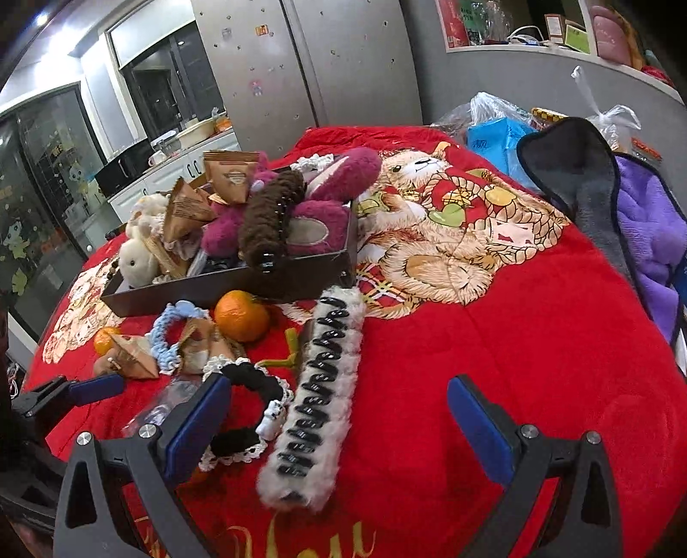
Q: how far the dark tray at <241, 283> from the white fuzzy hair clip at <317, 404>
Round it.
A: ~11 centimeters
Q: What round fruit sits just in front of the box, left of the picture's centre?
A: An orange
Q: How far away does the white fuzzy hair clip at <317, 404> sit from the point where this was shot? Round it.
A: ~11 centimeters
Q: Is the red printed cloth at <515, 343> less than 8.7 centimeters from the camera?
A: Nope
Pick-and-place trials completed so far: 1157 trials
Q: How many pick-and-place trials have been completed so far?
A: 1157 trials
Q: More than 40 centimeters between the camera and the dark tray at <241, 283>?
A: Nope
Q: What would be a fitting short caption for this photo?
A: Robot gripper facing hair accessories and fruit
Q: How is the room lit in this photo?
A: Bright indoor ceiling lighting
